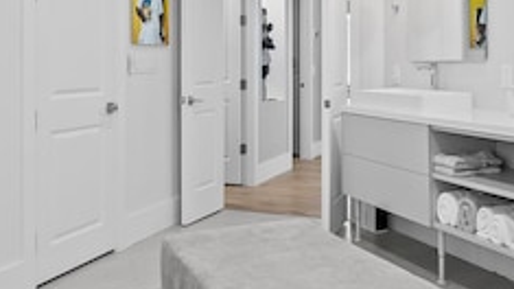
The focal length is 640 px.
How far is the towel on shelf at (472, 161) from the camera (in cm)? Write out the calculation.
Endpoints: (433, 164), (502, 161)
True span ≈ 35.1 cm
Span in the image = √((502 − 433)² + (164 − 161)²) = 69 px
Distance = focal length × true span / span in the image = 640 × 35.1 / 69 = 325.6 cm
